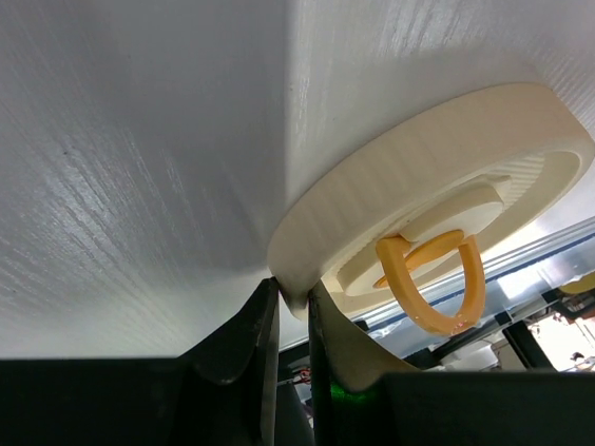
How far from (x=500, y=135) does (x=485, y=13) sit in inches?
1.20

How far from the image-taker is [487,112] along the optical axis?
104 mm

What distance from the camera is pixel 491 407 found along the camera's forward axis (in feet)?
0.103

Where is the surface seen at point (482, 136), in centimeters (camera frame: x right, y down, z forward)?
(4.5, -2.1, 10.2)

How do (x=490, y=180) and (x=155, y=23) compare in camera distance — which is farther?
(x=490, y=180)

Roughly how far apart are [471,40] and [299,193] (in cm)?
5.4

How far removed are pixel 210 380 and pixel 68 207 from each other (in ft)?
0.188

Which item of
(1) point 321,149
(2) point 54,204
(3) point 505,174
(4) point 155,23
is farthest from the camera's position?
(3) point 505,174

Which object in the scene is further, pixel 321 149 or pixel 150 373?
pixel 321 149

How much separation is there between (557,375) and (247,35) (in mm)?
60

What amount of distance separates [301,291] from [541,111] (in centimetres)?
8.4

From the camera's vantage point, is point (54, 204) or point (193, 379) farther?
point (54, 204)

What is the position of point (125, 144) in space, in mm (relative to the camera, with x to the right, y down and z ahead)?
(-31, -14, 73)

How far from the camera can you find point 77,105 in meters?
0.063

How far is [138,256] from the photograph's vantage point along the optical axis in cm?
10.9

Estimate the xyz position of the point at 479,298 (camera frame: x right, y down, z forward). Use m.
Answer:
(0.066, 0.028, 0.151)

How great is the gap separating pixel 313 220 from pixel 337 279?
4.7 centimetres

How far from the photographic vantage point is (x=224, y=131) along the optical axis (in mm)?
81

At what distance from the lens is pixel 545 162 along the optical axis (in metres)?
0.135

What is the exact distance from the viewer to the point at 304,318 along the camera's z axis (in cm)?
15.5

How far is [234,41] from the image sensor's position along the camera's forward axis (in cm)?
6.5

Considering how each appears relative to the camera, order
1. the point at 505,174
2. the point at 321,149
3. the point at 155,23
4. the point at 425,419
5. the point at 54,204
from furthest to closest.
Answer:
1. the point at 505,174
2. the point at 321,149
3. the point at 54,204
4. the point at 155,23
5. the point at 425,419

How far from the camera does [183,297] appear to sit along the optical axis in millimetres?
144
